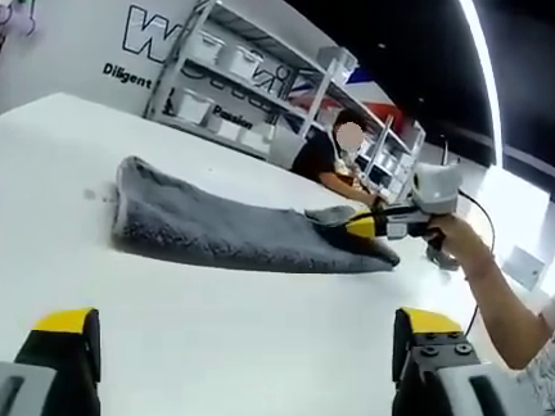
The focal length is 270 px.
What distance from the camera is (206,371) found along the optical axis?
130mm

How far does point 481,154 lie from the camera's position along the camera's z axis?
16.214 feet

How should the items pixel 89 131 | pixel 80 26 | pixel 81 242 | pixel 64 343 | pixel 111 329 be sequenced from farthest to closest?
pixel 80 26 > pixel 89 131 > pixel 81 242 > pixel 111 329 > pixel 64 343

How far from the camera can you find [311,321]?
0.752ft

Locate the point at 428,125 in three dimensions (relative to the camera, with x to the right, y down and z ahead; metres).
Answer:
(3.373, -1.743, 5.101)

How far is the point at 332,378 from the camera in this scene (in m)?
0.166

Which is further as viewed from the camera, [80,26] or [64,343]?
[80,26]

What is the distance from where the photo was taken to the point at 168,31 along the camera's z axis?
83.01 inches

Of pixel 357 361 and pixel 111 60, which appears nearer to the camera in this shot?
pixel 357 361

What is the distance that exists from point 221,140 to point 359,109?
2193mm

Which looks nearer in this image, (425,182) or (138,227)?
(138,227)

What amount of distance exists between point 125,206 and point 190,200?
0.126m

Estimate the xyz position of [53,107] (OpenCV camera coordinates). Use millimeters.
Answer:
(-577, -253, 484)

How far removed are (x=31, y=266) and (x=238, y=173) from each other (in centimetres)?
62.7

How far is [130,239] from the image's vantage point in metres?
0.196

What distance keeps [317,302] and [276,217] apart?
0.196 meters

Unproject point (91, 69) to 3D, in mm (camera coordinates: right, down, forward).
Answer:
(-1725, -1277, 1846)

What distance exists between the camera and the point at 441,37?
221.4cm

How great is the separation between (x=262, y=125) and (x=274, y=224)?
249.8 cm

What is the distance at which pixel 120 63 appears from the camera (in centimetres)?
199.8

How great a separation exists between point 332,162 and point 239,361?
161.5 cm

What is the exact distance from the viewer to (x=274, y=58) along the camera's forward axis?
2.912 m

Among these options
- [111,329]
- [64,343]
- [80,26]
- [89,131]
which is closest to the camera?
[64,343]
